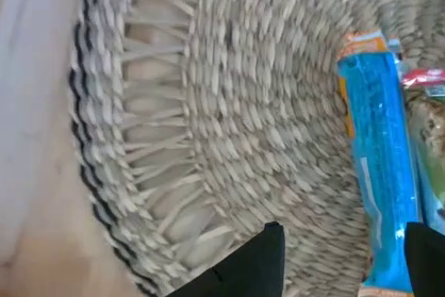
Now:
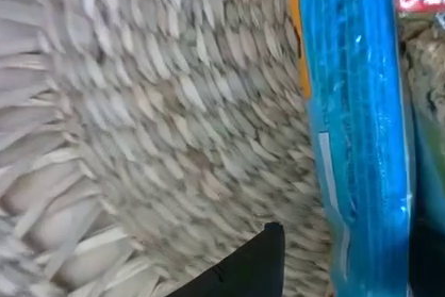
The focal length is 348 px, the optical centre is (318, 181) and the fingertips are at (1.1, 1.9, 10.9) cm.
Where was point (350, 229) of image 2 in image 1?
[382, 213]
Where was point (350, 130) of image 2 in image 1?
[379, 154]
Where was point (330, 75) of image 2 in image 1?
[366, 124]
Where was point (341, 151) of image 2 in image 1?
[374, 167]
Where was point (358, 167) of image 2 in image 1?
[385, 175]
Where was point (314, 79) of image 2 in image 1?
[356, 126]
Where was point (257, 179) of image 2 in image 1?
[317, 190]
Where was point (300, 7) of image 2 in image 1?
[347, 87]
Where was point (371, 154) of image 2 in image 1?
[391, 167]
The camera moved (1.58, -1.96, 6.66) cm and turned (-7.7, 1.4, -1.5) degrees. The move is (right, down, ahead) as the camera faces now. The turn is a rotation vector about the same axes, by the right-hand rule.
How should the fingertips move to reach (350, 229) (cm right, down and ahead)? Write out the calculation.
Same point in image 1: (382, 213)
Lens distortion: small
With the camera's turn undone = (382, 213) rotated by (7.7, -1.4, 1.5) degrees = (373, 168)
Disparity in y = 168 − 229 = -61 px
Pixels from centre = 168 − 181 = -13 px
Depth = (focal length × move down − pixels from centre × move ahead) / disparity = (348 × (-1.96) − (-13) × 6.66) / (-61) = (-682.08 − (-86.58)) / (-61) = -595.5 / (-61) = 9.8 cm
Right of the camera = (x − centre x) × depth / focal length = (350 − 318) × 9.8 / 348 = 0.9 cm
Down from the camera = (y − centre y) × depth / focal length = (229 − 181) × 9.8 / 348 = 1.4 cm
From the fingertips = (right, down, depth) − fingertips = (0.9, 1.4, 9.8) − (1.1, 1.9, 10.9) = (-0.2, -0.5, -1.1) cm
Would closing now pinch that exact spot? yes
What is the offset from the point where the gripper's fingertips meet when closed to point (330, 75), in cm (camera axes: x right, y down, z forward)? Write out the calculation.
Same point in image 1: (366, 124)
Lens distortion: small
With the camera's turn undone = (366, 124) rotated by (7.7, -1.4, 1.5) degrees = (361, 76)
Disparity in x = 361 − 330 = 31 px
Pixels from centre = 361 − 318 = 43 px
Depth = (focal length × move right − pixels from centre × move ahead) / disparity = (348 × 1.58 − 43 × 6.66) / 31 = (549.84 − 286.38) / 31 = 263.46 / 31 = 8.5 cm
Right of the camera = (x − centre x) × depth / focal length = (330 − 318) × 8.5 / 348 = 0.3 cm
Down from the camera = (y − centre y) × depth / focal length = (75 − 181) × 8.5 / 348 = -2.6 cm
From the fingertips = (right, down, depth) − fingertips = (0.3, -2.6, 8.5) − (1.1, 1.9, 10.9) = (-0.8, -4.5, -2.4) cm
Would closing now pinch that exact spot? no
